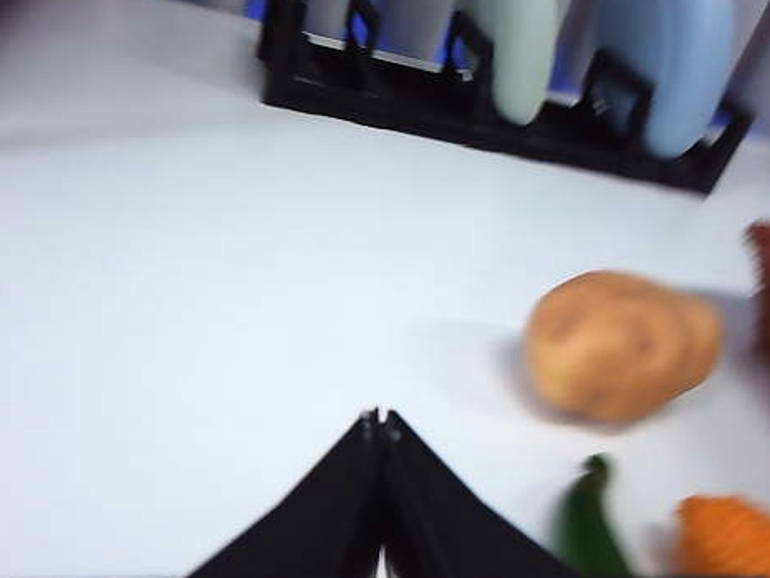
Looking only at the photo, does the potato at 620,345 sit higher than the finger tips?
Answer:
yes
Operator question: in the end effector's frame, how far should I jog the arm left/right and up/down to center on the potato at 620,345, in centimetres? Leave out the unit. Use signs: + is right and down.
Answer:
(9.6, 5.7)
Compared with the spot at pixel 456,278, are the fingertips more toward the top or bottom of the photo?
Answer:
bottom
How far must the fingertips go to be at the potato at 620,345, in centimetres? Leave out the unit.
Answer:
19.4
